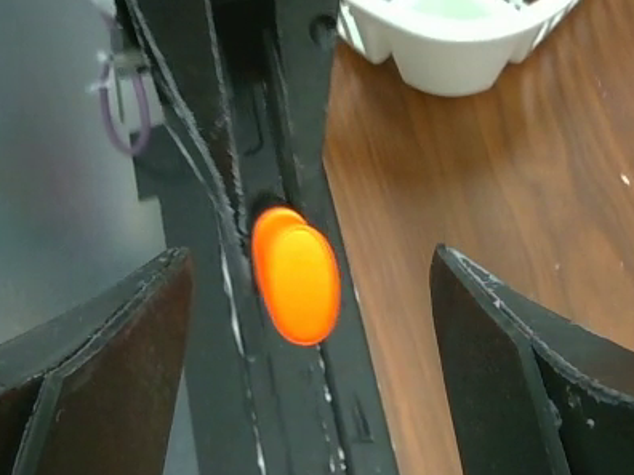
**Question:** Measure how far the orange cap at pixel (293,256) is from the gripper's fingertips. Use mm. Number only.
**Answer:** 11

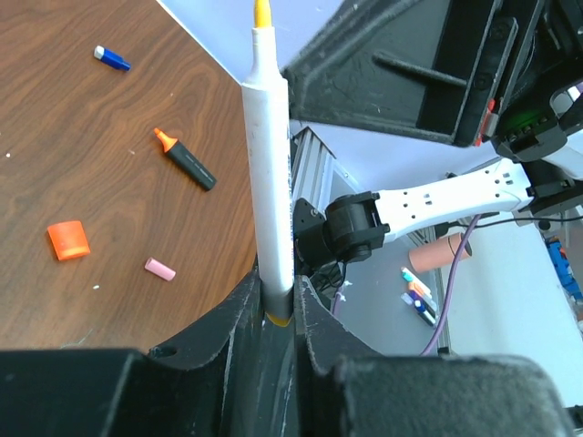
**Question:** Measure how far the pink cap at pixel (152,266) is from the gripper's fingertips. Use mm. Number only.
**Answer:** 262

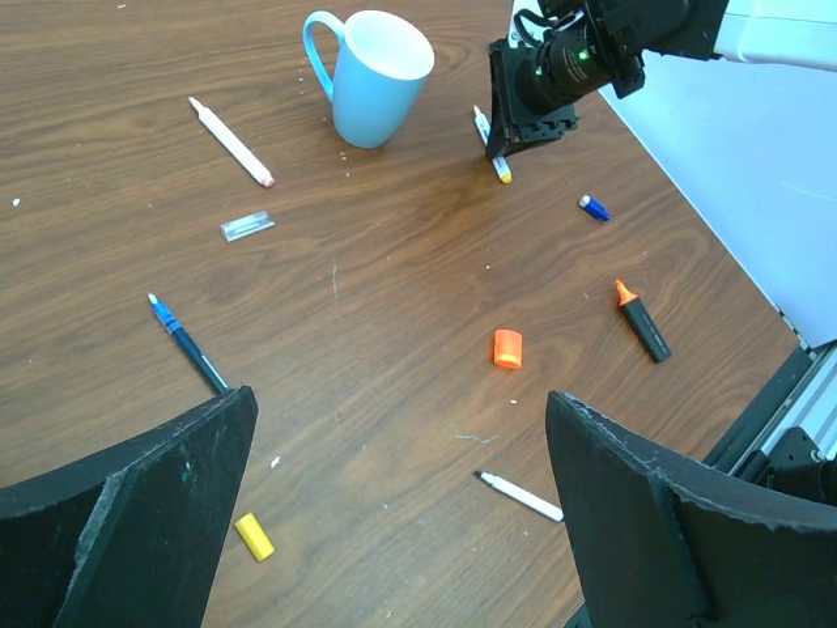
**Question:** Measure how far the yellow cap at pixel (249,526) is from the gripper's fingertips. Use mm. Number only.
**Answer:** 246

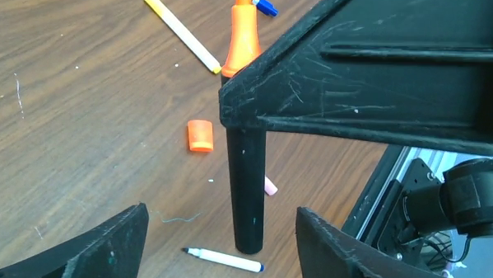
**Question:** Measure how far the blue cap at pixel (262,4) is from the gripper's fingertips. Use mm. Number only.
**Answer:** 399

